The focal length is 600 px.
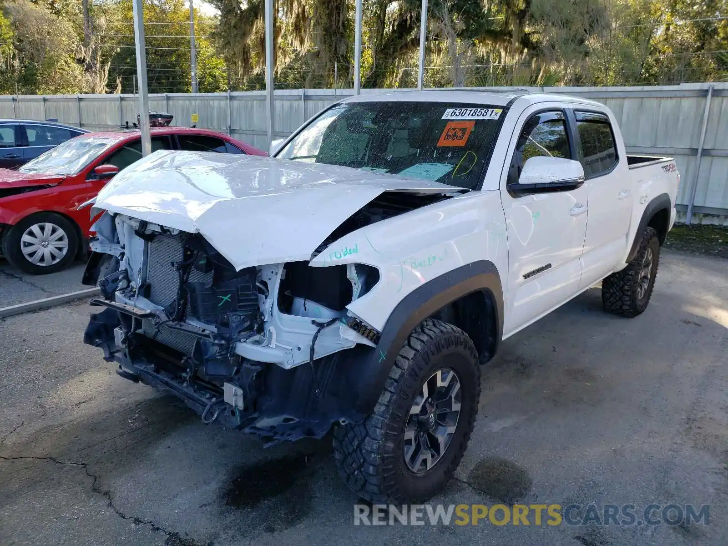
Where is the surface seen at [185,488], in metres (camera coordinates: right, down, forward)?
(-0.92, 1.11, 3.09)

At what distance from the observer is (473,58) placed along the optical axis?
17359 millimetres

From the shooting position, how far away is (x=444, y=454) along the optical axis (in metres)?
3.07

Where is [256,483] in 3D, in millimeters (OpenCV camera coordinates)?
(-560, 1100, 3148)

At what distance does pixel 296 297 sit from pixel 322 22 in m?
18.1

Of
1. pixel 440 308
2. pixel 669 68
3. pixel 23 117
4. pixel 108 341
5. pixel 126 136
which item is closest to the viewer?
pixel 440 308

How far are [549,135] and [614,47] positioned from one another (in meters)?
14.6

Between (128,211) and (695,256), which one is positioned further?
(695,256)

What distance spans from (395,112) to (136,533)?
9.73 feet

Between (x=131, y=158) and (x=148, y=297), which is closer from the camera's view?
(x=148, y=297)

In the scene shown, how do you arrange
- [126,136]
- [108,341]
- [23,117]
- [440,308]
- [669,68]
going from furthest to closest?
1. [23,117]
2. [669,68]
3. [126,136]
4. [108,341]
5. [440,308]

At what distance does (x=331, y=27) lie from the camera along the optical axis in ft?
62.6

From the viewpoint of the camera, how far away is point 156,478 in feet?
10.4

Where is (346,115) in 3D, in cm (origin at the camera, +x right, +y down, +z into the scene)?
(-13, -116, 441)

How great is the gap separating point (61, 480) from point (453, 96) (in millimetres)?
3275

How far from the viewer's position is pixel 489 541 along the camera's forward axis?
9.10 ft

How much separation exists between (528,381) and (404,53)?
17425 millimetres

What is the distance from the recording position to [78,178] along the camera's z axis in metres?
7.10

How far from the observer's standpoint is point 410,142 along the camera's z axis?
3.92m

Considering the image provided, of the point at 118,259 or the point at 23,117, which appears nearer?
the point at 118,259

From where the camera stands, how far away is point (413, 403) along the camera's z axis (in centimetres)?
279

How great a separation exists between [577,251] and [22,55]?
36661mm

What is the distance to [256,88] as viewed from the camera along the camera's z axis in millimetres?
25734
